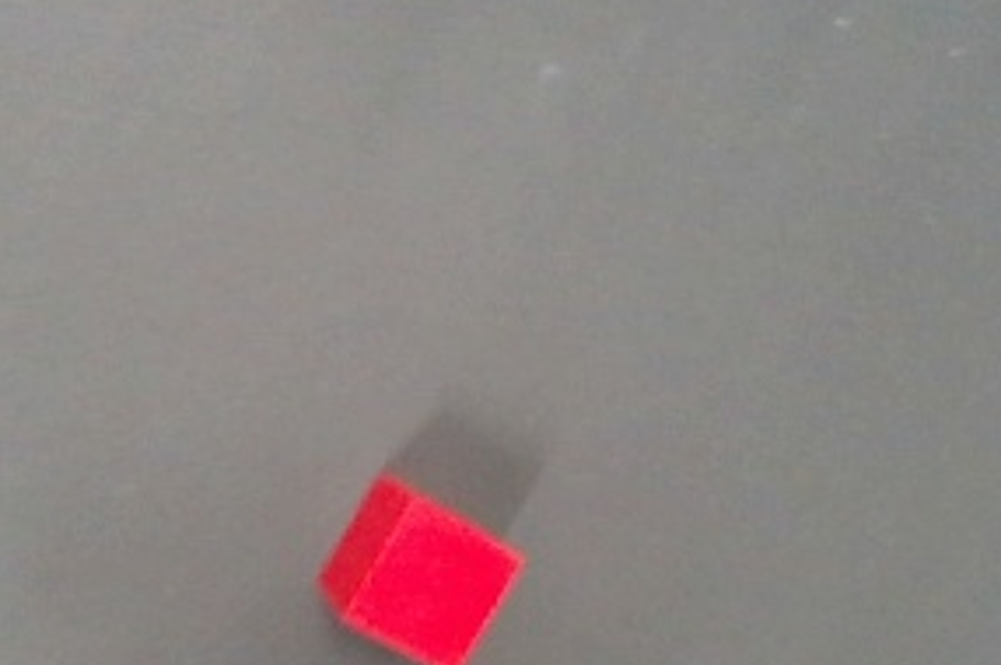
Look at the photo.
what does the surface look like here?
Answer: it's a plain, mostly bare grey surface with a few pale specks.
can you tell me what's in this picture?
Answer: a red cube sits on a plain grey surface near the bottom of the view, casting a soft shadow.
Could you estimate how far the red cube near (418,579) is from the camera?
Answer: 0.337 m
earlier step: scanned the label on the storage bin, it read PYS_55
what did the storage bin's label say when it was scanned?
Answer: PYS_55
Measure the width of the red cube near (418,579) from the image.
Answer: 0.046 m
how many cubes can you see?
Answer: just one
